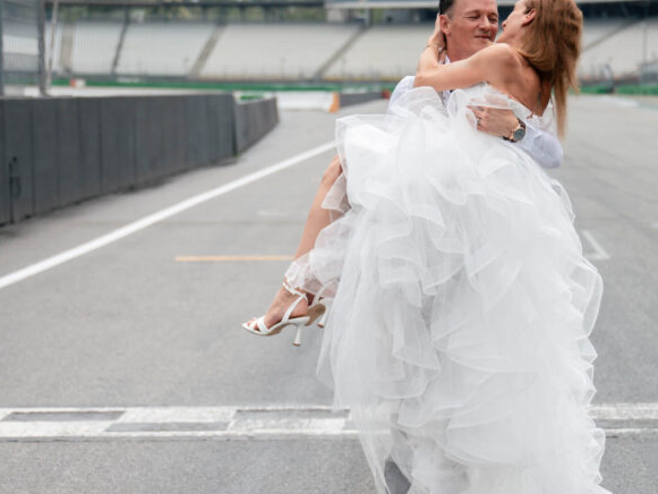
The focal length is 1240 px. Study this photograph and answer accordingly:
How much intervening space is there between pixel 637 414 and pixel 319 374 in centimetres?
215

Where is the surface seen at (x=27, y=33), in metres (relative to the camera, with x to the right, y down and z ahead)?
(-4.04, -2.86, 16.51)

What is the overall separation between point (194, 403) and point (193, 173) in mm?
14415

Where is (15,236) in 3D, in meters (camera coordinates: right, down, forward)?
(-3.09, -0.11, 12.06)

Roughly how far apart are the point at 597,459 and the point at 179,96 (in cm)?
1677

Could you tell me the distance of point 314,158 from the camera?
23.6 metres

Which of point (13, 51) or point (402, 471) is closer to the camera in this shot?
point (402, 471)

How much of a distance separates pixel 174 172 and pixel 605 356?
1370 cm

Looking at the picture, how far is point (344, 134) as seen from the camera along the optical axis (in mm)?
4246

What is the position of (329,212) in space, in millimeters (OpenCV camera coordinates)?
(-1, -119, 4281)

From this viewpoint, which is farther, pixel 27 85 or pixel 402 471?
pixel 27 85

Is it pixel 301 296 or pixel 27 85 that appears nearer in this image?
pixel 301 296

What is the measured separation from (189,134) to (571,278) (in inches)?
683

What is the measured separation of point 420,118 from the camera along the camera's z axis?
13.3 ft

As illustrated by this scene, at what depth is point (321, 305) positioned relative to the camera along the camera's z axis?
4.55m

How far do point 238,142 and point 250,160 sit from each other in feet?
7.96

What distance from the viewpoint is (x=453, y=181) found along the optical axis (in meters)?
3.91

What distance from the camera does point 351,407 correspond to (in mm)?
4008

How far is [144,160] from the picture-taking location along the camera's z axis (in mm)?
18259

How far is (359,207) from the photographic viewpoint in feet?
13.6

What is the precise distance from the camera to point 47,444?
520cm
